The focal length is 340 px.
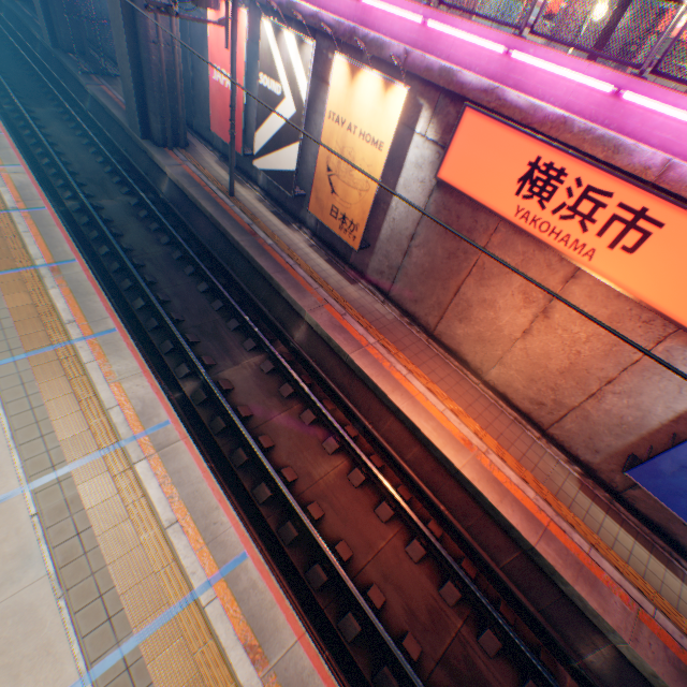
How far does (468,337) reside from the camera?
9.80 m

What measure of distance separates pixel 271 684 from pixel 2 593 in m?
3.99

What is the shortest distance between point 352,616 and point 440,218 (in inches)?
363

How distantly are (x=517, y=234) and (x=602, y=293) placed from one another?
7.04ft

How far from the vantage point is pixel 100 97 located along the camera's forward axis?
18.0m

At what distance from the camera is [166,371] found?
9500 mm

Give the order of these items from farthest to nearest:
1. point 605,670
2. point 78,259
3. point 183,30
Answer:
point 183,30
point 78,259
point 605,670

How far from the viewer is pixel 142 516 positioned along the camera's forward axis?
5.86 meters

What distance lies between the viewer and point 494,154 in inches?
296

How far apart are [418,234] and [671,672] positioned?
10471mm

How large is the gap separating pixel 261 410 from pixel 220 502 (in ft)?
10.1

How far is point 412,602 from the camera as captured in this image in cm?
703

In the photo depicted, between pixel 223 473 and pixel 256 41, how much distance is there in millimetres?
14034

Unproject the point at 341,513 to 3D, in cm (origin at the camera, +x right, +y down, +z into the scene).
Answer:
(-4, 390, 788)

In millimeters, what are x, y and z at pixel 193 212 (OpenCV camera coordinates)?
(-6069, -5329, 13922)

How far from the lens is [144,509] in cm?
593

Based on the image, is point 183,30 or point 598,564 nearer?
point 598,564

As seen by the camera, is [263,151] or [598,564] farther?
[263,151]

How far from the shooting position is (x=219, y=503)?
6.30m

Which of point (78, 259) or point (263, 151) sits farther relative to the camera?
point (263, 151)

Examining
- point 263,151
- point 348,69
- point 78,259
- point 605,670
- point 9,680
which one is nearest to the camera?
point 9,680

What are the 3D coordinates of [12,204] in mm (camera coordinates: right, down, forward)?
(-10153, -4262, 10531)

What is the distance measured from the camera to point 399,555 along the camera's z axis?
7.58 m
